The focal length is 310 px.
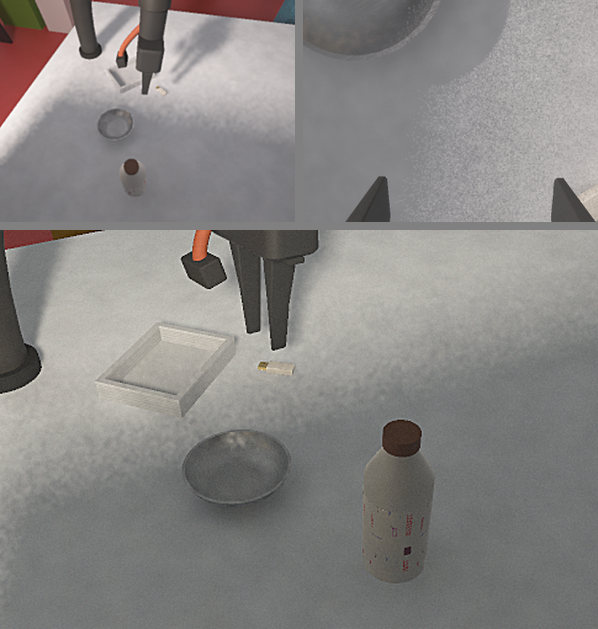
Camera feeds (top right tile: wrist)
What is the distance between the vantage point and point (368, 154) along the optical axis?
215 mm

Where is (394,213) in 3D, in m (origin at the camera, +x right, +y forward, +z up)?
(-0.039, 0.224, -0.072)

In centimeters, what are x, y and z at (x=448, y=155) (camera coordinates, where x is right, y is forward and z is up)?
(-0.1, 20.5, -2.9)

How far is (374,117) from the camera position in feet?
0.676

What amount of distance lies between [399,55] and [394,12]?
0.088 feet

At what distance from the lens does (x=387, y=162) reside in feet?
0.702

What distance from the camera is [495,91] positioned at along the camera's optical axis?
0.187 m

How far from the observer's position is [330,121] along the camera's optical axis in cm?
21.2

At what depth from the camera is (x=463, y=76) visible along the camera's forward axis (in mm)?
188

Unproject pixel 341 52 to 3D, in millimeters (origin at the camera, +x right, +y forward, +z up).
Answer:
(-60, 170, 32)

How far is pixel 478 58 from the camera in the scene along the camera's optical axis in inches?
7.21

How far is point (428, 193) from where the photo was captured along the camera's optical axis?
215 mm

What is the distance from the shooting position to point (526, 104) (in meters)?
0.186
